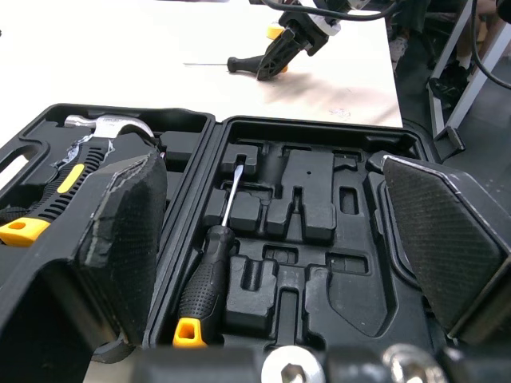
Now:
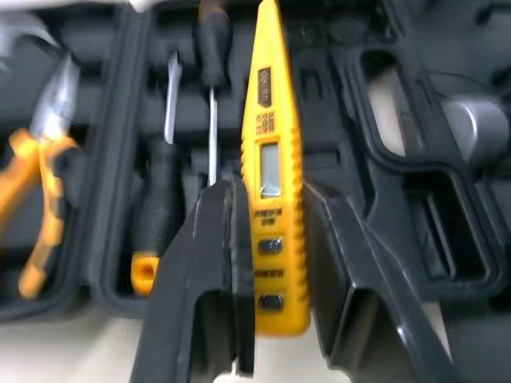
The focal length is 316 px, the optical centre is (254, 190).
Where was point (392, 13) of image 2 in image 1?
[423, 155]
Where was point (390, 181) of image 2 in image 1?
[411, 295]
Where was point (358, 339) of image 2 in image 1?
on the gripper
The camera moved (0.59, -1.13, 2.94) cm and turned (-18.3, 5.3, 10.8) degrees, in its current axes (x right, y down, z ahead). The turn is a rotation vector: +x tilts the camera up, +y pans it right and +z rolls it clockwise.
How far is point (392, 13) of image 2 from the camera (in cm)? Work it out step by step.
In image 1: (423, 155)
Lens distortion: small
With the camera's turn undone = (423, 155) rotated by (18.3, -5.3, -10.8) degrees = (383, 18)
Disparity in x = 383 - 392 = -9 px, too small to triangulate
Estimated depth ≈ 23.0 cm
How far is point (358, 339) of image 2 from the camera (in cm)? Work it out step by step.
In image 1: it moves with the camera, so can't triangulate
Estimated depth ≈ 6.1 cm
